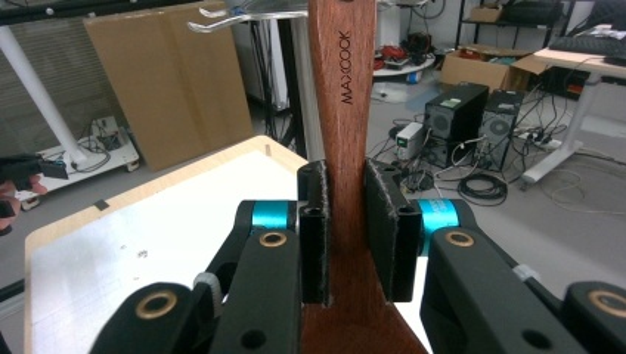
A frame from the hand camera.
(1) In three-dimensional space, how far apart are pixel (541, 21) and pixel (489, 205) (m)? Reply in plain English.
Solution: A straight line from pixel (541, 21) to pixel (489, 205) would be 1.72 m long.
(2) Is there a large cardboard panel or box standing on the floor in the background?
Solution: Yes, a large brown cardboard piece stands in the background.
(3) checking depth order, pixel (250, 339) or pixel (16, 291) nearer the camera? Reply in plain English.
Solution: Between pixel (250, 339) and pixel (16, 291), the lens is nearest to pixel (250, 339).
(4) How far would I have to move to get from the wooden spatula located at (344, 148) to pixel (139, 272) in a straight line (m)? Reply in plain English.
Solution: The estimated distance from pixel (139, 272) to the wooden spatula located at (344, 148) is 0.56 m.
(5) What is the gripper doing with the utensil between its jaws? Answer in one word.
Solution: Holding
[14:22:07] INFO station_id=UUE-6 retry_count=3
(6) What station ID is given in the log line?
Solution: The station ID is UUE-6.
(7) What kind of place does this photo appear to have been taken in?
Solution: A cluttered lab or workshop
